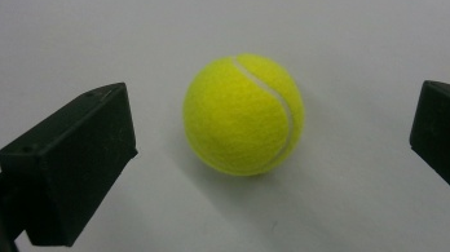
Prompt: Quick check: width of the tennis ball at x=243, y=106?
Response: roughly 6.0cm

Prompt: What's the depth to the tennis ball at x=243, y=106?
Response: Its depth is about 12.8cm.

